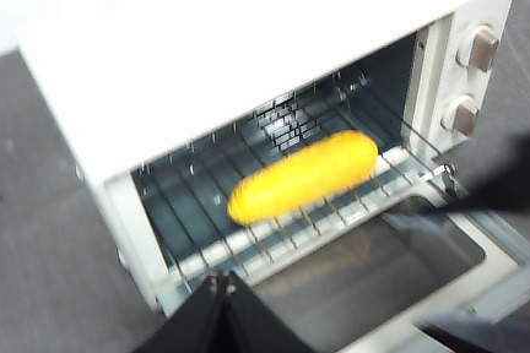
Input: I'm curious how wide the corn is. Report lengths in millimeters.
Output: The corn is roughly 44 mm across.
Input: How long does the corn measure from end to end in millimeters?
Output: In the real world, the longest dimension of the corn is about 138 mm.
Input: How far does the camera sit from the oven in millimeters?
Output: The oven sits 436 mm from the camera.
Input: how far away is the corn at x=302, y=178 from the oven at x=190, y=30
Report lengths in millimeters.
Output: The estimated distance from the corn to the oven is 147 mm.
Input: Depth estimate for the corn, please. Report lengths in millimeters.
Output: In camera coordinates, the corn has a depth of 448 mm.
